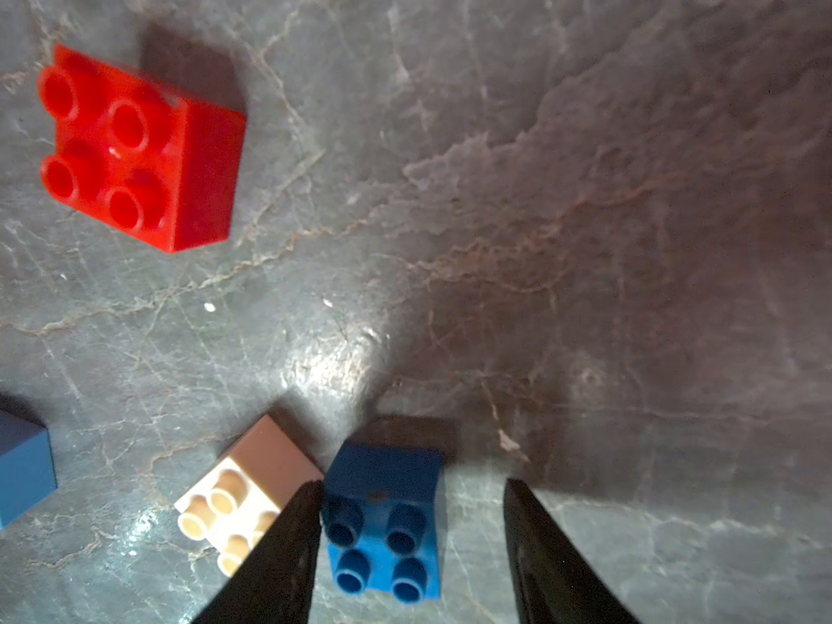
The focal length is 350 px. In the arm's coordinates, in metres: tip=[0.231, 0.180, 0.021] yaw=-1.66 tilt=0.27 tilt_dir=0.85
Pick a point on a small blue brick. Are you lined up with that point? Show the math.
Small blue brick: at (384, 507)
Going straight down, the gripper lands at: (411, 506)
Gap right in the picture: about -0.006 m
Gap up in the picture: about 0.002 m
Picture right, in the arm's axes = (cos(yaw), sin(yaw)) = (cos(-1.66), sin(-1.66)) = (-0.089, -0.996)
Picture up, in the arm's axes = (-sin(yaw), cos(yaw)) = (0.996, -0.089)
Move = gap right * picture right + gap up * picture up = -0.006 * (-0.089, -0.996) + 0.002 * (0.996, -0.089) = (0.003, 0.006) m
Goal = tip + move = (0.231, 0.180) + (0.003, 0.006) = (0.234, 0.186) m
Distance to move = sqrt(0.003^2 + 0.006^2) = 0.007 m
Lined up (within 0.02 m)? 0.007 < 0.02, so yes
